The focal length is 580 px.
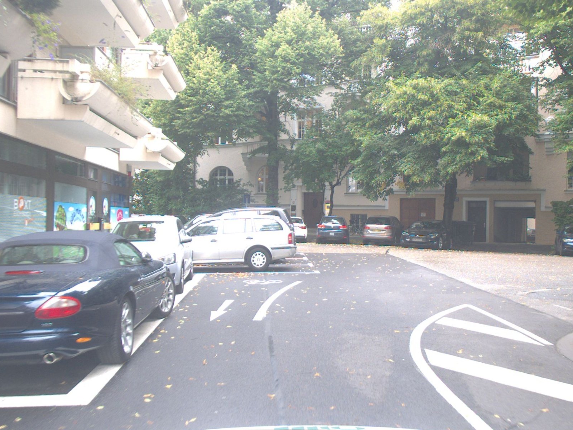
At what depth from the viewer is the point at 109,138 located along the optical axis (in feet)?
47.4

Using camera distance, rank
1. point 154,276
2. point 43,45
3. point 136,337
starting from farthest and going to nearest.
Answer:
point 43,45 > point 154,276 > point 136,337

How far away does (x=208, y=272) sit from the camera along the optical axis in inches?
607

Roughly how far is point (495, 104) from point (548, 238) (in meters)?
12.7

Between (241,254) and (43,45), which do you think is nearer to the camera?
(43,45)

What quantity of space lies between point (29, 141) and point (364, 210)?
30.5 meters

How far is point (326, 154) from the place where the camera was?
1271 inches

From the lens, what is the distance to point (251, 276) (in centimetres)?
1404

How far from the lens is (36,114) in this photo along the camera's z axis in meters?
11.8

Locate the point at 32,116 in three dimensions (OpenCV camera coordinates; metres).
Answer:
(-5.15, -1.91, 11.75)

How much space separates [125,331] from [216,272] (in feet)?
30.0

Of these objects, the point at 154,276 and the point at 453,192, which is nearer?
the point at 154,276

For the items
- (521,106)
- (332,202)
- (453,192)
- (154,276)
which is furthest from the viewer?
(332,202)

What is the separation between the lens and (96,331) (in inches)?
203

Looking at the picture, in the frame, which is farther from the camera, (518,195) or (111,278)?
(518,195)

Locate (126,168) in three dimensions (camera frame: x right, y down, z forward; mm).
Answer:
(-5875, -1635, 21268)

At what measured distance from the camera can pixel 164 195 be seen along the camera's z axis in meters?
40.9

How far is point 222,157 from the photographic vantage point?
4635 cm

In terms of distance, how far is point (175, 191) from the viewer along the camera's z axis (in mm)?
38513

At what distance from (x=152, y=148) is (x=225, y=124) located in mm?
16997

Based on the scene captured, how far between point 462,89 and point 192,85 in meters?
13.3

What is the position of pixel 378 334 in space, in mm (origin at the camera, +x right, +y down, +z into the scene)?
(1163, 1438, 7297)

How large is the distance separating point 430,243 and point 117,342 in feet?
79.2
